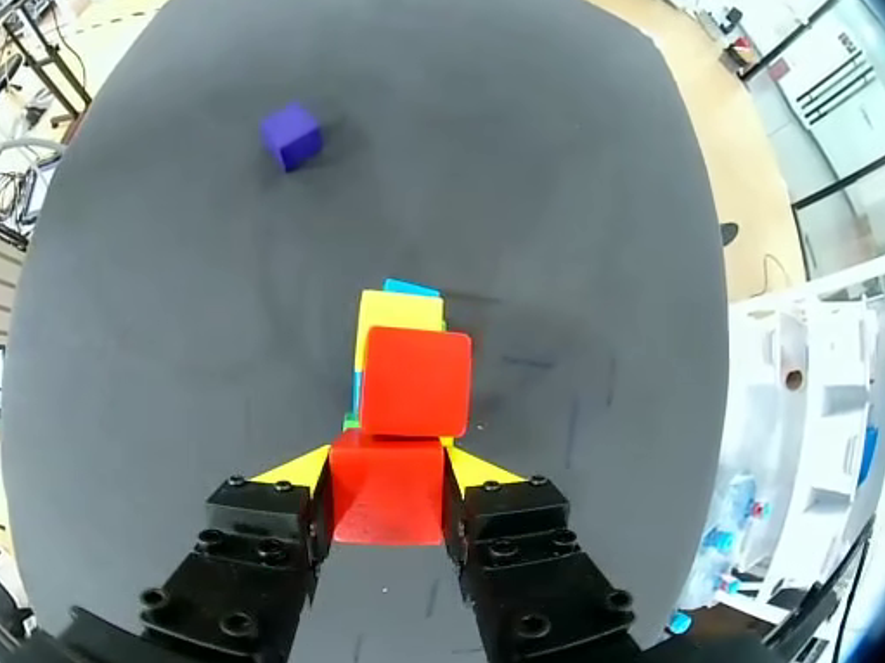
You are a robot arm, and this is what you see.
What is the depth of the yellow cube seen at 383,308 relative to the purple cube seen at 291,130, as seen from the camera: closer or farther?
(A) farther
(B) closer
(B)
which direction in depth does the purple cube seen at 291,130 travel to get to the small red plastic cube seen at 418,369: farther from the camera or closer to it?
(A) closer
(B) farther
(A)
So the gripper opens to 1.6 centimetres. Is the small red plastic cube seen at 418,369 too wide for it?
(A) No
(B) Yes
(B)
In the displayed image, does the yellow cube seen at 383,308 lie down or up relative to the purple cube seen at 291,130?
(A) up
(B) down
(B)
